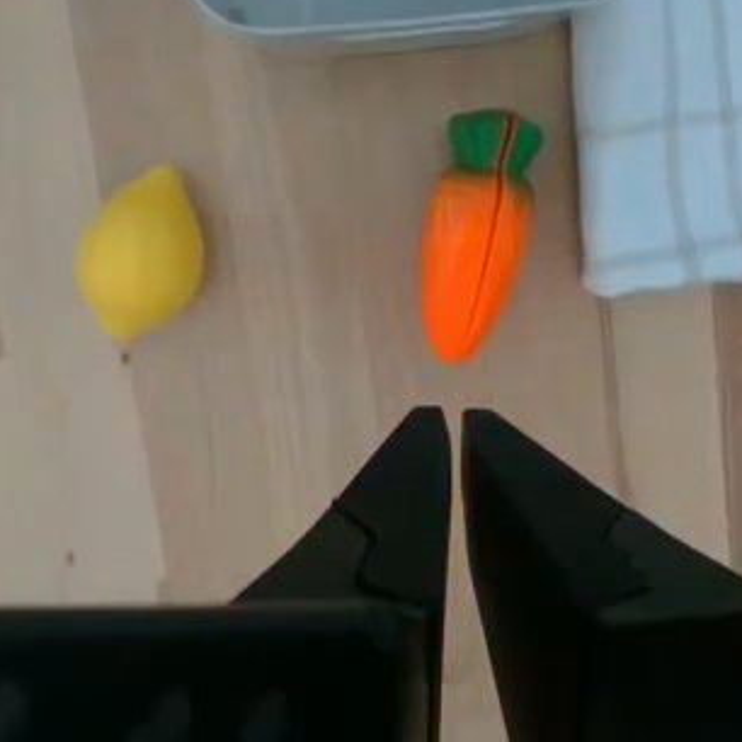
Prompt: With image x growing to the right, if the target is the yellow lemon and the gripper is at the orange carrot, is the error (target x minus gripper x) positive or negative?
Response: Negative

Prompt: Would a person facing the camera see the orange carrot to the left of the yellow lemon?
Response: Yes

